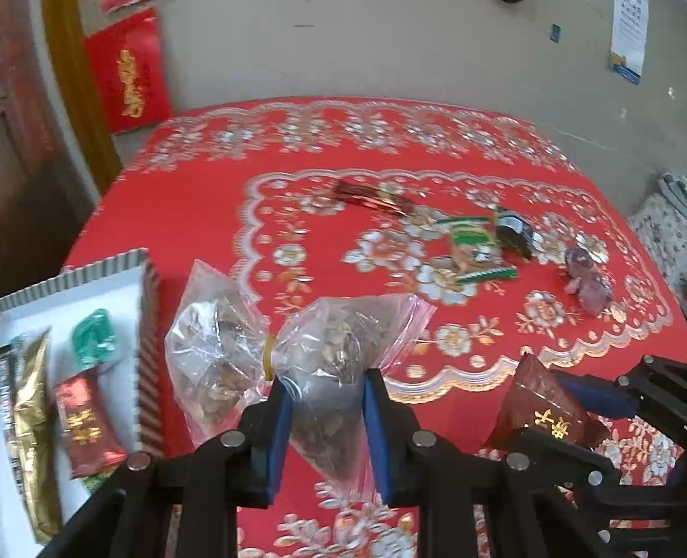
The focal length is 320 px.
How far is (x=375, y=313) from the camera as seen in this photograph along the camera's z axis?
0.13 meters

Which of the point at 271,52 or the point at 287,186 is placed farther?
the point at 271,52

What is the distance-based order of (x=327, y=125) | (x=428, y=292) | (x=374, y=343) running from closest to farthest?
(x=374, y=343), (x=428, y=292), (x=327, y=125)

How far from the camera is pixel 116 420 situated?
0.16 meters

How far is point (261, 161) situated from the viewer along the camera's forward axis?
1.236 ft

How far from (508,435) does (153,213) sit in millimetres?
380

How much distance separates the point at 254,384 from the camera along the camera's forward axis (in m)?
0.12

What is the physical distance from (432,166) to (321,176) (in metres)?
0.15

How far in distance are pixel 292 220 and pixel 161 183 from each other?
203mm

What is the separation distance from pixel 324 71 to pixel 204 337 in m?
0.60

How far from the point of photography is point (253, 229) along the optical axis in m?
0.29

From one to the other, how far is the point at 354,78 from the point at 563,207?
45.3 cm

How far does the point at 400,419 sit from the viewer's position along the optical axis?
3.41 inches

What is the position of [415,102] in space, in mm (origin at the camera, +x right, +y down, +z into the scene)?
(152, -368, 571)

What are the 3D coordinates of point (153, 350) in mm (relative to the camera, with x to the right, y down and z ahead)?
(-137, 51, 194)

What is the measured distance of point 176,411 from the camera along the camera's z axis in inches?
7.00

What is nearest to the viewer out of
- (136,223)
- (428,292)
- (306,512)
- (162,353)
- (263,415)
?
(263,415)

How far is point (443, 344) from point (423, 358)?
0.02m

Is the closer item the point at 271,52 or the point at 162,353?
the point at 162,353

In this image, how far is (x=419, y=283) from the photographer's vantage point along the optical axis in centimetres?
26.3

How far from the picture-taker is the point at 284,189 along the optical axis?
1.109 feet

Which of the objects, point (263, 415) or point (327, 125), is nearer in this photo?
point (263, 415)

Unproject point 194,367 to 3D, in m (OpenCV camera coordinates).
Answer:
(-0.059, 0.035, 0.112)
